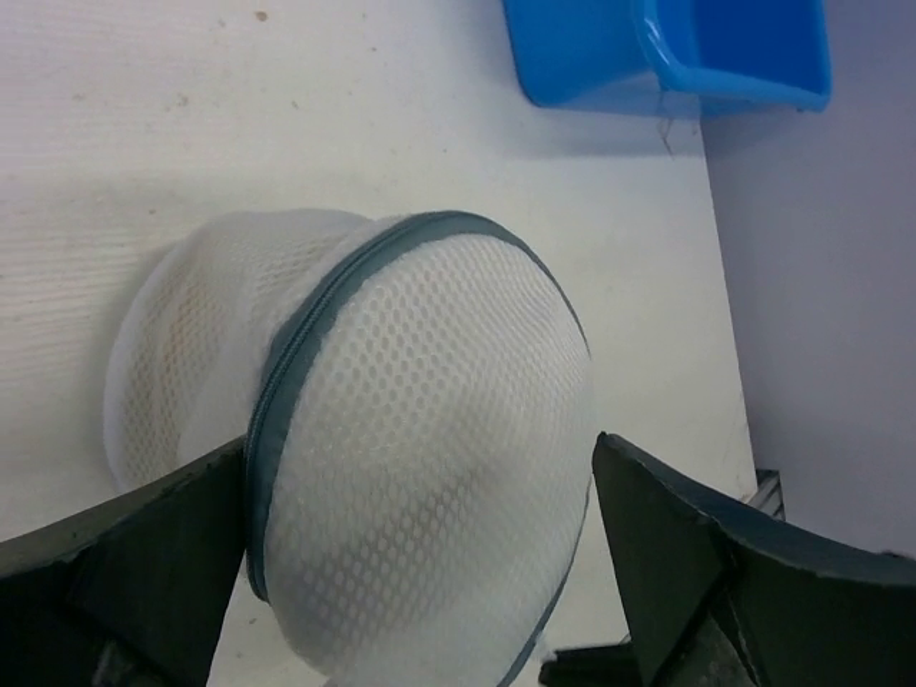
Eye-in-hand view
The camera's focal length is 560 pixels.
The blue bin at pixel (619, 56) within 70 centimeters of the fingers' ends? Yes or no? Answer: yes
